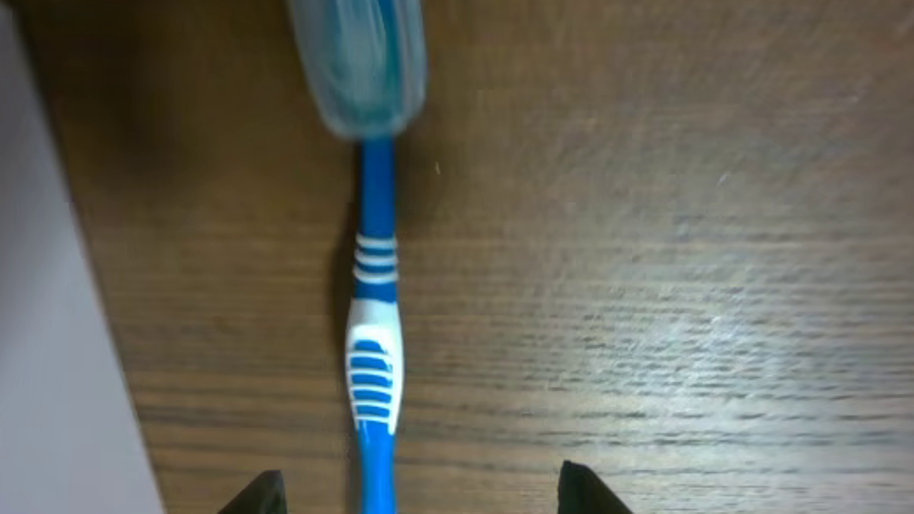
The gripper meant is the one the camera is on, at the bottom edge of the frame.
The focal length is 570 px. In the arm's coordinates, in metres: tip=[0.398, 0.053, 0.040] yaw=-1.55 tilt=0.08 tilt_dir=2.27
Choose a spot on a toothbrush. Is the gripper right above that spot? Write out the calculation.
Toothbrush: pixel (374, 337)
Going straight down, the gripper lands at: (414, 341)
Error right in the image ≈ -0.009 m
Error up in the image ≈ 0.004 m
Image right, in the arm's axes = (cos(yaw), sin(yaw)) = (cos(-1.55), sin(-1.55)) = (0.021, -1.000)
Image up, in the arm's axes = (-sin(yaw), cos(yaw)) = (1.000, 0.021)
Move = error right × image right + error up × image up = -0.009 × (0.021, -1.000) + 0.004 × (1.000, 0.021) = (0.004, 0.009) m
Goal = tip + move = (0.398, 0.053) + (0.004, 0.009) = (0.402, 0.062) m
Distance to move = √(0.004² + 0.009²) = 0.010 m
Lined up (within 0.02 m)? 0.010 < 0.02, so yes
